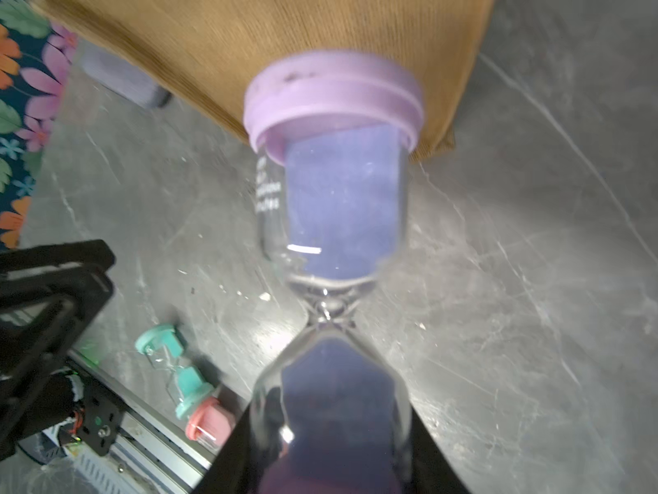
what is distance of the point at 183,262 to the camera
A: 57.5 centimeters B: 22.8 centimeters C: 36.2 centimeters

C

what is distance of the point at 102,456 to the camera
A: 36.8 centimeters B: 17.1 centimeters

A

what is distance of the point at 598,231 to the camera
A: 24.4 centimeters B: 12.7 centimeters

A

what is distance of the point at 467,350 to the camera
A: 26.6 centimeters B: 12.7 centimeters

A

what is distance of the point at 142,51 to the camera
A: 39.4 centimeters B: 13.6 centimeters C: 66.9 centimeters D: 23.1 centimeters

B

